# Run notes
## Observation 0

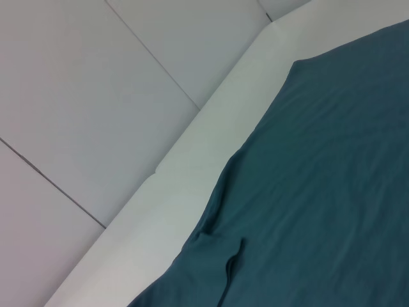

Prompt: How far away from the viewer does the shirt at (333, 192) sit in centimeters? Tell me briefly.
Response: Roughly 41.0cm from the viewpoint.

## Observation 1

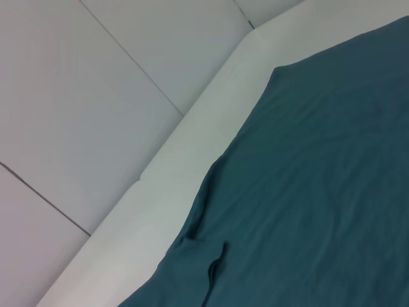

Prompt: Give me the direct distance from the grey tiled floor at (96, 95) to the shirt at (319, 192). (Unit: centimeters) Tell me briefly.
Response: It's about 60.1cm.

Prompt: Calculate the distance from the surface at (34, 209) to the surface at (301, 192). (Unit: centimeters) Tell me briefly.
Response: It's about 56.7cm.

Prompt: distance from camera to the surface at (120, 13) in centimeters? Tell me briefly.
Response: The camera is 89.8cm from the surface at (120, 13).

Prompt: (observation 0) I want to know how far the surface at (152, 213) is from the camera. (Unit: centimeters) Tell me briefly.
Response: 70.9cm from the camera.

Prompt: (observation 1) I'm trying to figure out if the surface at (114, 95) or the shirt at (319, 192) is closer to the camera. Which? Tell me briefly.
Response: The closer one is the shirt at (319, 192).

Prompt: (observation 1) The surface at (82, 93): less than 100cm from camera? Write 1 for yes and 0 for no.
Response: 1

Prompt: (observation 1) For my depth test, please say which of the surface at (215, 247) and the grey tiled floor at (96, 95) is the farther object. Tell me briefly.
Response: The grey tiled floor at (96, 95), it's more distant.

